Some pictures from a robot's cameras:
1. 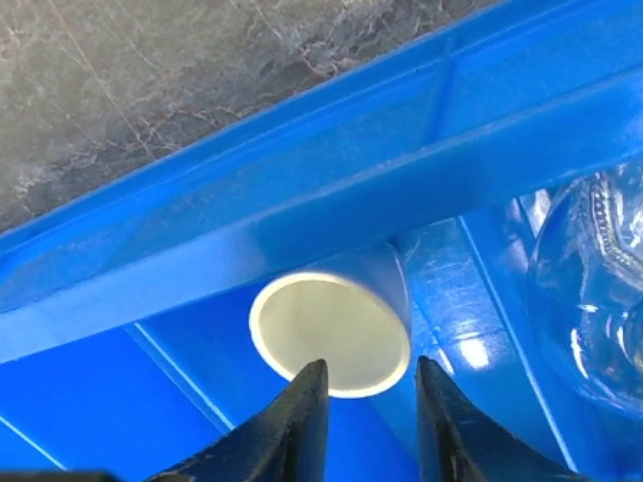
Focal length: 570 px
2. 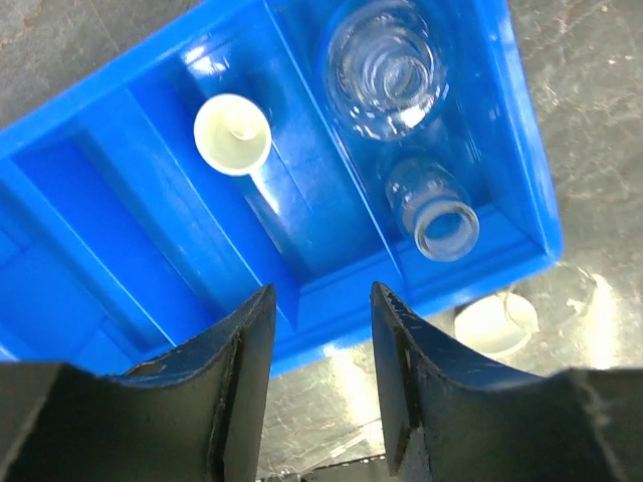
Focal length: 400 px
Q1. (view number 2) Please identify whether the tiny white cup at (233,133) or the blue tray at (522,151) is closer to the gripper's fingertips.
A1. blue tray

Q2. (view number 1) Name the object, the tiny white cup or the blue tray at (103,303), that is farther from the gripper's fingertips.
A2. blue tray

